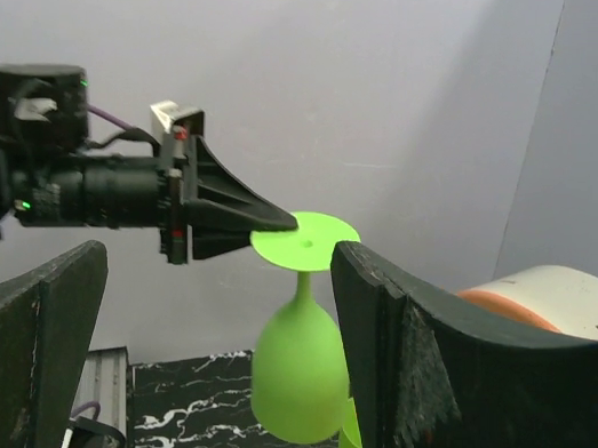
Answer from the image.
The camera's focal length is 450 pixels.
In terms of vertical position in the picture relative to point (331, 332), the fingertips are further up.
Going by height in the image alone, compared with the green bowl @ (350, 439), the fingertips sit higher.
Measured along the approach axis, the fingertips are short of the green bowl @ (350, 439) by 1.5 centimeters.
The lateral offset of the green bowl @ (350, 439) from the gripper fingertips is 11.7 centimeters to the right.
